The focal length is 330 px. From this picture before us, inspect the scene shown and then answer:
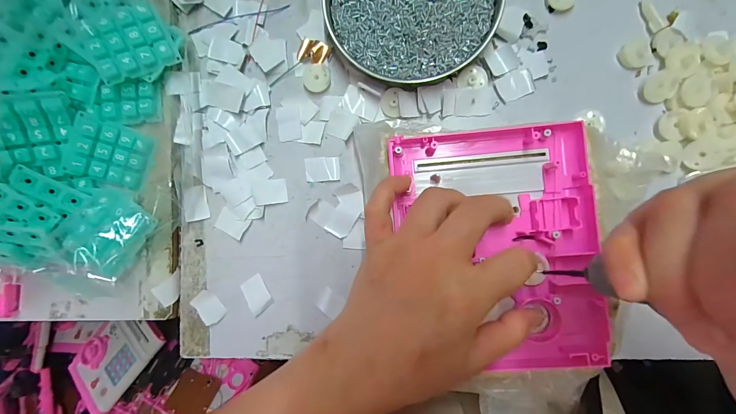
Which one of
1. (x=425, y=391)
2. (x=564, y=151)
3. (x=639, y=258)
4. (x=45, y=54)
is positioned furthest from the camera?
(x=45, y=54)

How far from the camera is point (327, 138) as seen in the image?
0.277 m

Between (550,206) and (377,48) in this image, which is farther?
(377,48)

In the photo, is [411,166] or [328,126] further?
[328,126]

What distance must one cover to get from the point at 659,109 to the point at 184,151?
0.387 metres

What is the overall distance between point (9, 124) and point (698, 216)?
0.396 m

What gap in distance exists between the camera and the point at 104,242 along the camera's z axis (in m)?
0.249

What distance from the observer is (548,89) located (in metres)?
0.267

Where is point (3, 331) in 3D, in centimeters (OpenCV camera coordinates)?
(-84.5, 28.8, 75.9)

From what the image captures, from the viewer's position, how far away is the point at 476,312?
0.542ft

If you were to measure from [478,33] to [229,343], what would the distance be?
12.63 inches

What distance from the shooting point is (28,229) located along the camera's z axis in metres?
0.238

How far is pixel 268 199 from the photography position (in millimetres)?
278

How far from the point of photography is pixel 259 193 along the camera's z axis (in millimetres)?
279

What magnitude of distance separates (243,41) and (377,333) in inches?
10.16

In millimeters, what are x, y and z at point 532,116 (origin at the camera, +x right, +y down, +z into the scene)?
(135, -75, 269)

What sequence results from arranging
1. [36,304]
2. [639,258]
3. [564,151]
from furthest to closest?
[36,304] > [564,151] > [639,258]

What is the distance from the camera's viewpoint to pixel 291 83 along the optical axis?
281 mm

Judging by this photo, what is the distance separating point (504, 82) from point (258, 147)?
0.211 meters

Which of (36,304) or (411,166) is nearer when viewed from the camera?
(411,166)

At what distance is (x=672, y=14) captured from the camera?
255 mm

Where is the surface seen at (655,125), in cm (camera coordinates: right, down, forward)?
(22.4, -6.4, 25.6)

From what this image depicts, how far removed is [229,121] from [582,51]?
11.58 inches
